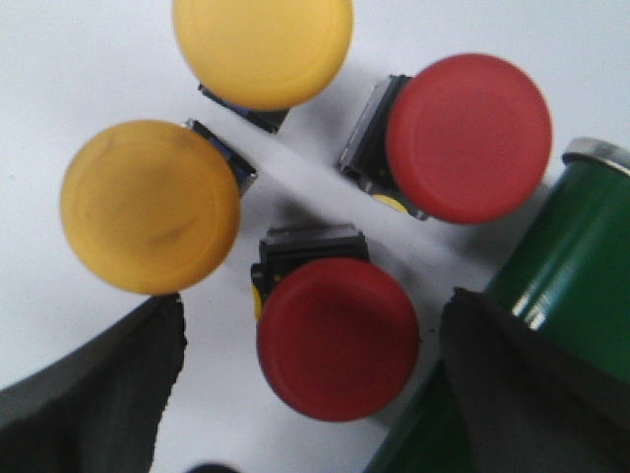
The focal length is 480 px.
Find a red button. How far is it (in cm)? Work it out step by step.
Location: (337, 338)
Edges: (338, 258), (338, 421)
Size in the image = 421 - 258 = 163 px
Actual size ≈ 3.8 cm
Distance from the camera = focal length * actual size / size in the image = 480 * 3.8 / 163 = 11.2 cm
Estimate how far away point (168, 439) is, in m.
0.188
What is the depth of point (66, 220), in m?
0.105
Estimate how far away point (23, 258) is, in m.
0.175
